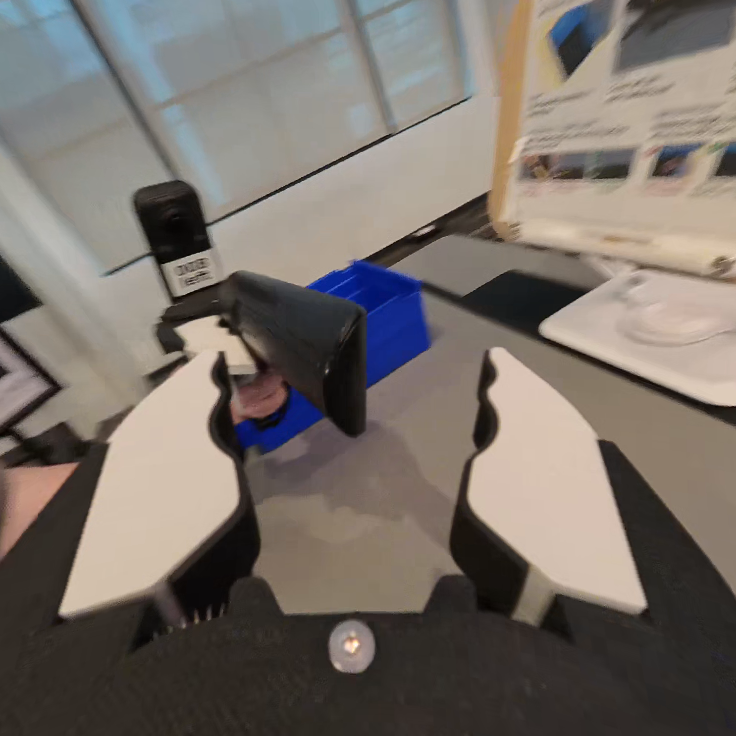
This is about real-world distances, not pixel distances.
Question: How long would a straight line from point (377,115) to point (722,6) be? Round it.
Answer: ~122 inches

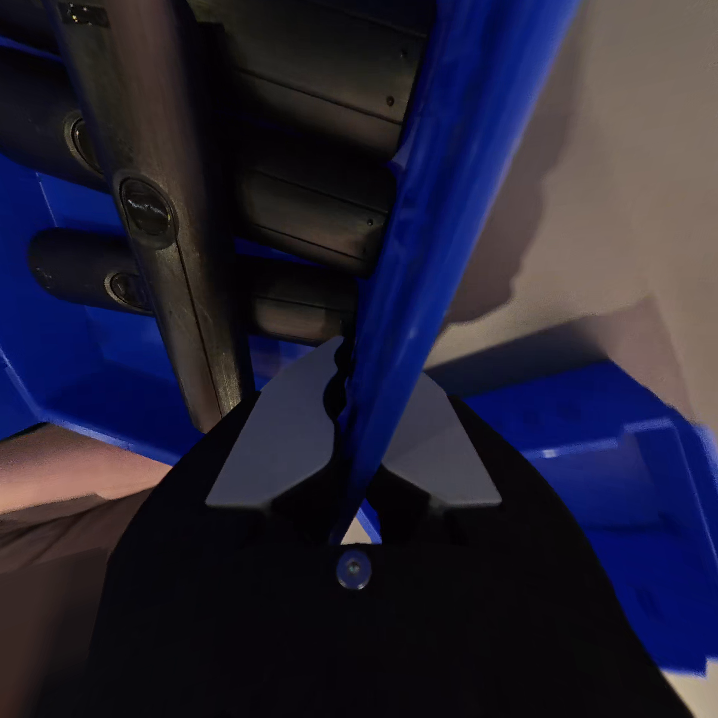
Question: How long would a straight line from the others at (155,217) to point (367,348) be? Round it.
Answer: ~3 inches

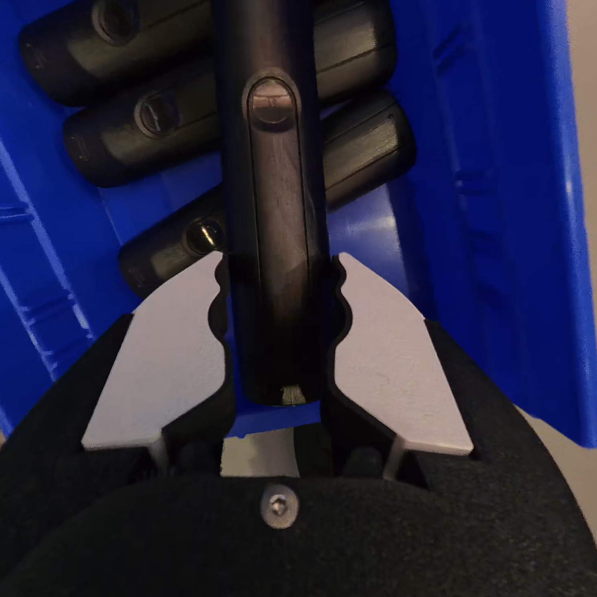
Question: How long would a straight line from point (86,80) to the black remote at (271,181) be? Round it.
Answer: ~5 inches

